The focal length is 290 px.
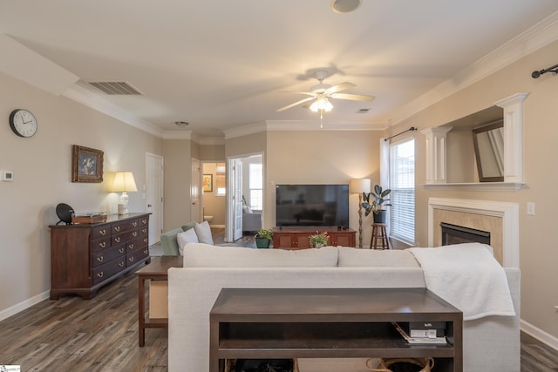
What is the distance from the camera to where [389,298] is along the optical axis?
163 cm

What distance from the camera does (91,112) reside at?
4.33 meters

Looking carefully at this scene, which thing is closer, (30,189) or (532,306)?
(532,306)

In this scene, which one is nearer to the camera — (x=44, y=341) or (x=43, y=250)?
(x=44, y=341)

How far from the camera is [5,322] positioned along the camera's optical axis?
2.82 m

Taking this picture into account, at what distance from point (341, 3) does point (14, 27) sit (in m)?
2.73

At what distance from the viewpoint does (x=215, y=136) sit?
24.5 ft

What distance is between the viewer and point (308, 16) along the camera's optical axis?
92.0 inches

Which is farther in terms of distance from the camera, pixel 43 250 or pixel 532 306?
pixel 43 250

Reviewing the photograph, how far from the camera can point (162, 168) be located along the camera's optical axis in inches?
269

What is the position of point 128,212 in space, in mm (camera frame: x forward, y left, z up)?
(5008, 2588, -450)

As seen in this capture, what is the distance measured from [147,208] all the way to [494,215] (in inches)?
231

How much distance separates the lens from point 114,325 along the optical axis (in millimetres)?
2805

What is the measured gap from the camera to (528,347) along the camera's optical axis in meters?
2.39

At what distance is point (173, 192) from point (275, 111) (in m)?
3.32

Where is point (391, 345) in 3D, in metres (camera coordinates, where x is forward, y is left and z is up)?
(1.45, -0.56, -0.80)

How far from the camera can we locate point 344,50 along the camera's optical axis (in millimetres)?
2908

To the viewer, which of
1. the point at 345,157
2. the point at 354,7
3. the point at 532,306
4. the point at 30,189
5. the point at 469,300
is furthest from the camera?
the point at 345,157

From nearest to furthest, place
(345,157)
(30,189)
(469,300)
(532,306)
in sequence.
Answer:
(469,300), (532,306), (30,189), (345,157)

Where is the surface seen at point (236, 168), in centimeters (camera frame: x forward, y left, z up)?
(711, 103, 43)

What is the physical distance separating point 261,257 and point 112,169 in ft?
13.0

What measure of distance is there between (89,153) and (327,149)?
416cm

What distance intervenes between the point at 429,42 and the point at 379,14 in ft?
2.52
